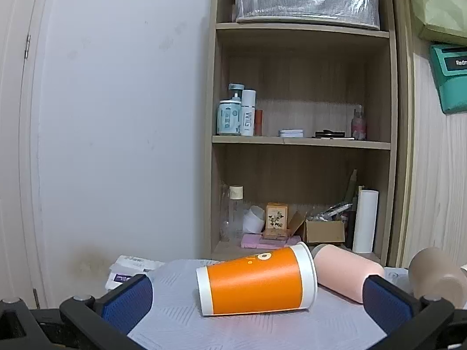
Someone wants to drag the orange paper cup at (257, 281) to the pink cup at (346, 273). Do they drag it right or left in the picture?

right

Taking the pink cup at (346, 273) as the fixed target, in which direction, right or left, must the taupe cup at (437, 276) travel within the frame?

left

